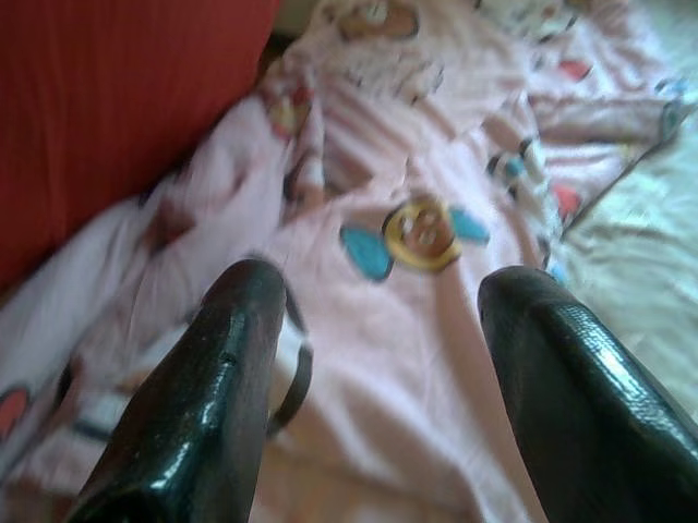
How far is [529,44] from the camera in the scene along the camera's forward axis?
2.622 feet

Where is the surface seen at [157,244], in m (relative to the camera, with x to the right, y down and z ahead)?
(-0.159, -0.013, 0.362)

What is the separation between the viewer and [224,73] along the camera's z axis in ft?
1.42

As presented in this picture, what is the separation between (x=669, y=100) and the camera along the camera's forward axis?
2.088ft

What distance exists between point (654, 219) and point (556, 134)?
165mm

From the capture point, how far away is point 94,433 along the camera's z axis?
0.744ft

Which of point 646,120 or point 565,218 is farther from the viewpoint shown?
point 646,120

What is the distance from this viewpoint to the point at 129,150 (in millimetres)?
348

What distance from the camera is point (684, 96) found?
2.238 ft

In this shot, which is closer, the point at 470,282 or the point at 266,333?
the point at 266,333

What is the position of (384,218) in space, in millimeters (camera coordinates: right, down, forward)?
(29, -35, 367)

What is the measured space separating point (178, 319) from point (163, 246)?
0.324ft

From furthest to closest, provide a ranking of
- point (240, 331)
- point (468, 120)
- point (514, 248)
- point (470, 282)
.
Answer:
point (468, 120), point (514, 248), point (470, 282), point (240, 331)

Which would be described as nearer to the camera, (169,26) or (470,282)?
(169,26)

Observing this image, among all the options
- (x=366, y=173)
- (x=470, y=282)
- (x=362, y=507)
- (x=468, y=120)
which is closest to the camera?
(x=362, y=507)

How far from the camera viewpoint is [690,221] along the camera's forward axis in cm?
56.1

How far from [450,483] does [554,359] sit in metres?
0.24

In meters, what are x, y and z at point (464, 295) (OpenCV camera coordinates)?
(0.090, 0.028, 0.343)

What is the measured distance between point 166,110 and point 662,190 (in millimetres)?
630

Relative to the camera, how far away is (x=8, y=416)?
25.6cm

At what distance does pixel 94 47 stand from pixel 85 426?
0.21m

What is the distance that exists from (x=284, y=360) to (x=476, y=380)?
141mm

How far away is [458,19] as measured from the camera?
806 millimetres
